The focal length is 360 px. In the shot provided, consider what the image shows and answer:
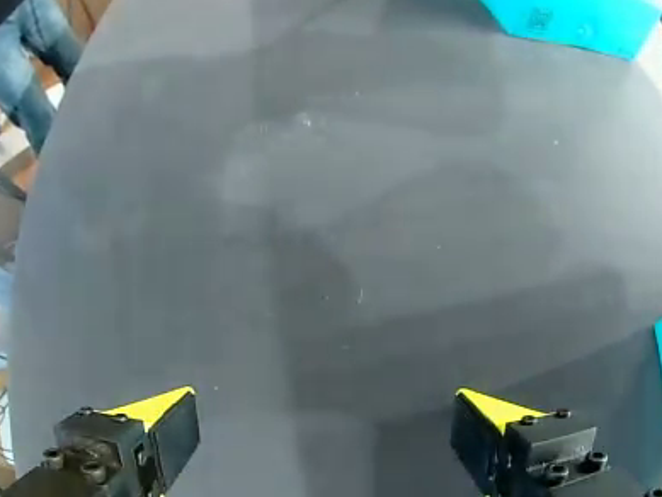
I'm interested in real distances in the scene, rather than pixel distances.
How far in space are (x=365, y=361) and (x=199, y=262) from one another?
0.492 feet

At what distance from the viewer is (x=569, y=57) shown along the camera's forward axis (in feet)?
1.274

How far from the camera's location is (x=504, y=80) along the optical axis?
356mm

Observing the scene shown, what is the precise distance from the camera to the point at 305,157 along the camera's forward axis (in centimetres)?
31.1

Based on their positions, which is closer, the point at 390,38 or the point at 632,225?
the point at 632,225

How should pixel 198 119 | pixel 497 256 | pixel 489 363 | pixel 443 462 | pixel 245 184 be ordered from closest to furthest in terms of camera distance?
pixel 443 462
pixel 489 363
pixel 497 256
pixel 245 184
pixel 198 119

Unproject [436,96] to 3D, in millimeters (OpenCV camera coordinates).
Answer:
(111, -161, 341)

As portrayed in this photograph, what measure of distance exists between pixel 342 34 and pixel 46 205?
1.317ft

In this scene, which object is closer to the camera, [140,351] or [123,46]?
[140,351]

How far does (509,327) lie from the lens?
0.249 meters

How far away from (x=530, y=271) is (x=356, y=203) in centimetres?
15.8

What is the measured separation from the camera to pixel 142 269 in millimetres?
273

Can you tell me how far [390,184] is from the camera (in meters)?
0.298

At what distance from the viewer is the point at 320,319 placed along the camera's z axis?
0.840ft

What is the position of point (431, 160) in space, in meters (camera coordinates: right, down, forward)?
(0.091, -0.080, 0.308)

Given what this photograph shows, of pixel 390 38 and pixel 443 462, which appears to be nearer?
pixel 443 462

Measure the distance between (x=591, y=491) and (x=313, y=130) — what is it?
1.077 feet

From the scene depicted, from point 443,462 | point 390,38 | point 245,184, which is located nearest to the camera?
point 443,462

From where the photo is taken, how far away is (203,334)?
9.94 inches

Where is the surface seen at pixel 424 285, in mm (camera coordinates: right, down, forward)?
(71, 27, 264)

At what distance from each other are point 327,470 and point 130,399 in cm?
16.2

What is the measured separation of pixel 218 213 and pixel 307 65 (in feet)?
0.658

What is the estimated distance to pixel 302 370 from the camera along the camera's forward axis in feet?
0.794
